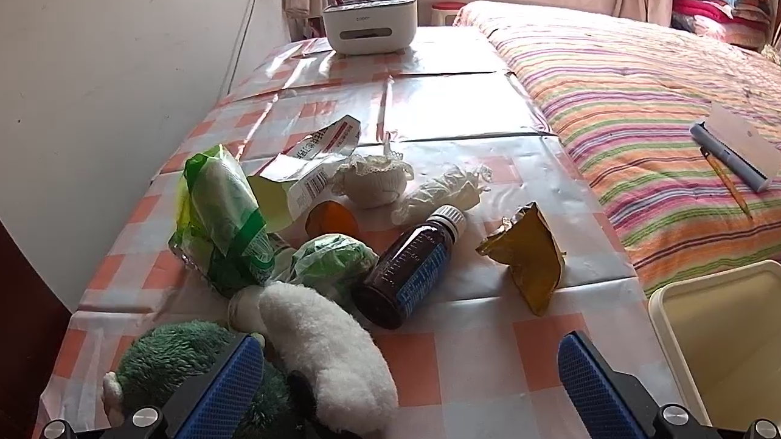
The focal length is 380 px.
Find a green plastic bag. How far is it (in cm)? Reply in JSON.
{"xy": [219, 236], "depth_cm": 22.7}
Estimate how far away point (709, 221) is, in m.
0.317
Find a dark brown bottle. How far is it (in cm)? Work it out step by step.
Location: (412, 266)
Endpoints: (391, 245), (435, 283)
Size in pixels = sqrt((435 - 391)**2 + (283 - 245)**2) = 58 px
Actual size ~ 4.0 cm
Depth = focal length * actual size / size in pixels = 380 * 4.0 / 58 = 26.2 cm
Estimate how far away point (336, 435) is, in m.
0.165
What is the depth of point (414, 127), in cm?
48.7
